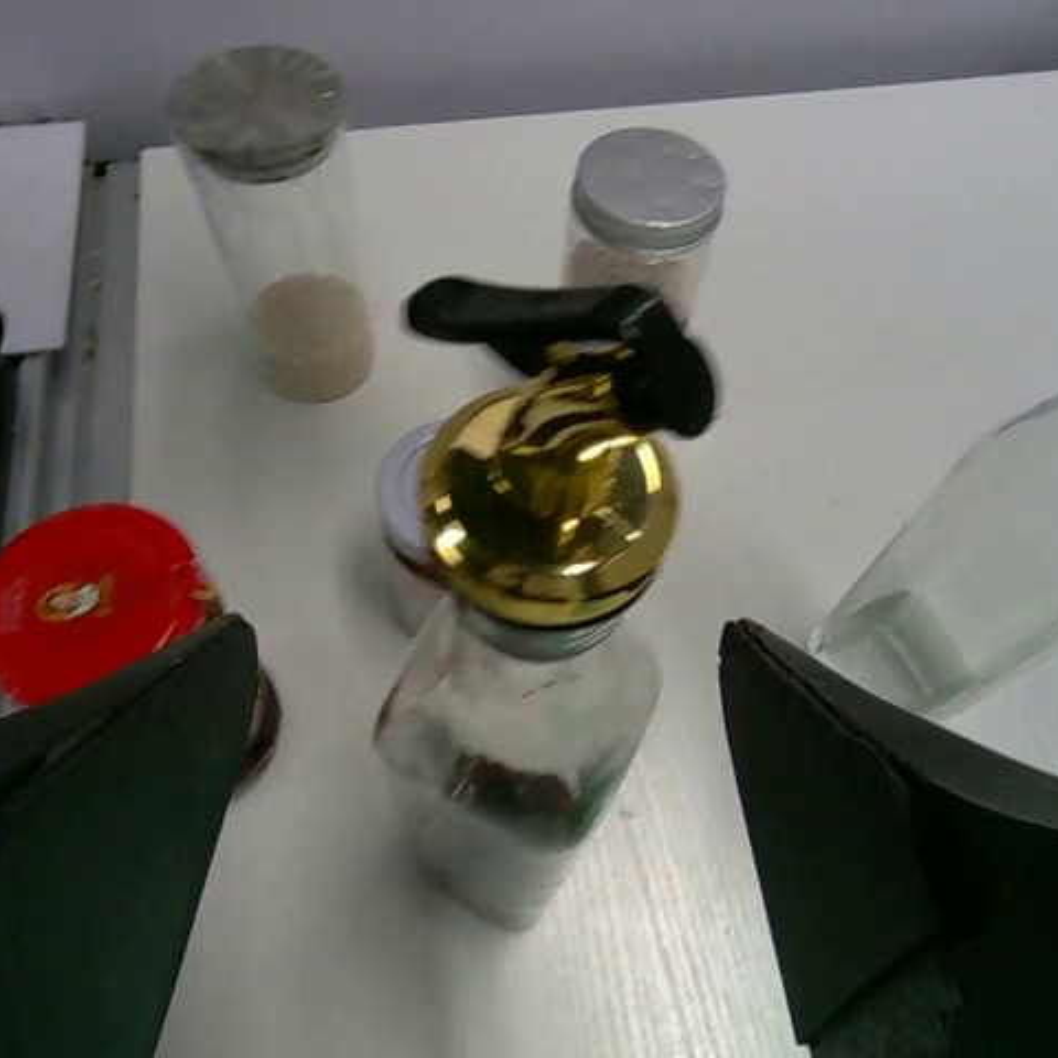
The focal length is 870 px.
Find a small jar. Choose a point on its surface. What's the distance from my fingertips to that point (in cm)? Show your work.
Where the fingertips would meet: pixel (486, 638), depth ≈ 14.9 cm
Small jar: pixel (646, 188), depth ≈ 32.3 cm
Forward = object depth − fingertip depth = 32.3 − 14.9 = 17.4 cm
Right of the fingertips ≈ 5.3 cm
Down from the fingertips ≈ -14.9 cm
Total distance = √(forward² + right² + down²) = √(17.4² + 5.3² + (-14.9)²) = 23.5 cm
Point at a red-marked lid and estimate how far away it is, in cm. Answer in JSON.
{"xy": [98, 585], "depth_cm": 24.9}
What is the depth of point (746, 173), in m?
0.554
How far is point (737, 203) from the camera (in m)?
0.539
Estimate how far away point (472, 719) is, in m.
0.161
